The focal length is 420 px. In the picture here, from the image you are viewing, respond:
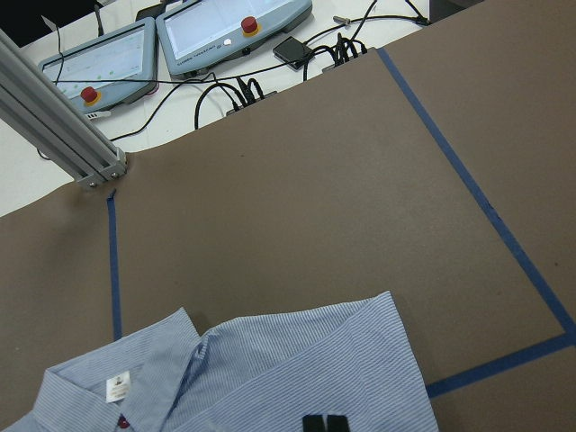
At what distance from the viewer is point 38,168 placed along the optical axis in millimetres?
803

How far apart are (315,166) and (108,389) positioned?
31.7 cm

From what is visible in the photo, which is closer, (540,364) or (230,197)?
(540,364)

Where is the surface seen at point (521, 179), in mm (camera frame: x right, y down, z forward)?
(224, -34, 402)

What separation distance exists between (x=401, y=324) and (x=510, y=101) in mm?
276

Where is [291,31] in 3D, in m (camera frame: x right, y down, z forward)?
(0.004, -0.347, 0.787)

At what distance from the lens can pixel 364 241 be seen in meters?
0.416

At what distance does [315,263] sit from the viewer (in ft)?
1.375

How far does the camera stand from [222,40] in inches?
30.87

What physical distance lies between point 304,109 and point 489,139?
22.0cm

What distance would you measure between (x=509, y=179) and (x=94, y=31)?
0.993 meters

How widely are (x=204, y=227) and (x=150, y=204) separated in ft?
0.300

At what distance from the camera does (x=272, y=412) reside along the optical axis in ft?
1.154

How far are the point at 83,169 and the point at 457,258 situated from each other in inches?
17.98

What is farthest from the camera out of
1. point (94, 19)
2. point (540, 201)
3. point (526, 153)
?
point (94, 19)

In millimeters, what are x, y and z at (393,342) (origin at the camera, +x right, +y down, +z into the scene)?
(87, 107, 347)

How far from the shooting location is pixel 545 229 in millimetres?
371

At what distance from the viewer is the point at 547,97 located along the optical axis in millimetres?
439

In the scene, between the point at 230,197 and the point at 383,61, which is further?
the point at 383,61

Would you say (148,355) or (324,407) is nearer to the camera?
(324,407)

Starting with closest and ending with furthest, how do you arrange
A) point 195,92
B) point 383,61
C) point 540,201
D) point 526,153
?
point 540,201, point 526,153, point 383,61, point 195,92

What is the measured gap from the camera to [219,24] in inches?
31.99

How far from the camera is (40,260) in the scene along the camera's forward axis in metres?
0.530
